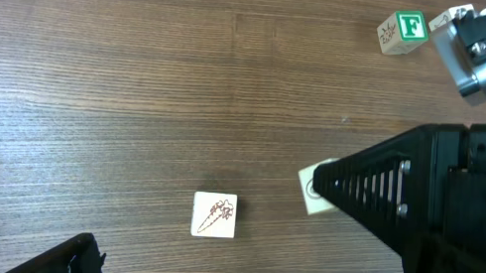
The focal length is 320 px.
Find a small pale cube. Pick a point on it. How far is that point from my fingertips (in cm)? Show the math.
Where the fingertips would meet: pixel (254, 250), depth ≈ 9.5 cm
Small pale cube: pixel (213, 204), depth ≈ 22.4 cm
Forward = object depth − fingertip depth = 22.4 − 9.5 = 12.9 cm
Right of the fingertips ≈ -2.9 cm
Down from the fingertips ≈ 1.4 cm
Straight-line distance = √(forward² + right² + down²) = √(12.9² + (-2.9)² + 1.4²) = 13.3 cm
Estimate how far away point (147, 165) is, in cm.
24.8
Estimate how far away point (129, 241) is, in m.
0.236
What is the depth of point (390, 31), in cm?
29.9
